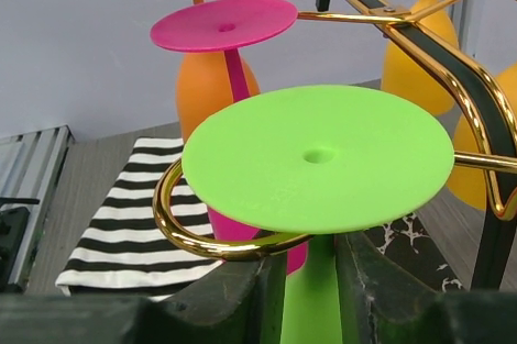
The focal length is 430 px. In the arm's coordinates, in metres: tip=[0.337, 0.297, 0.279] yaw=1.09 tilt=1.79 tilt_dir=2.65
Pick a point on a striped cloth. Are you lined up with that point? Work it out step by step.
Striped cloth: at (122, 256)
Going straight down, the gripper lands at: (310, 225)
Gap right in the picture ~ -0.226 m
Gap up in the picture ~ 0.218 m (as if seen from straight overhead; perspective puts the point's pixel below the landing spot)
Picture right, in the arm's axes = (cos(yaw), sin(yaw)) = (cos(1.09), sin(1.09)) = (0.462, 0.887)
Picture up, in the arm's axes = (-sin(yaw), cos(yaw)) = (-0.887, 0.462)
Move = gap right * picture right + gap up * picture up = -0.226 * (0.462, 0.887) + 0.218 * (-0.887, 0.462) = (-0.298, -0.100) m
Target = tip + move = (0.337, 0.297) + (-0.298, -0.100) = (0.039, 0.197) m
Length of the move = sqrt((-0.298)**2 + (-0.100)**2) = 0.314 m
Lined up (within 0.02 m)? 0.314 >= 0.02, so no
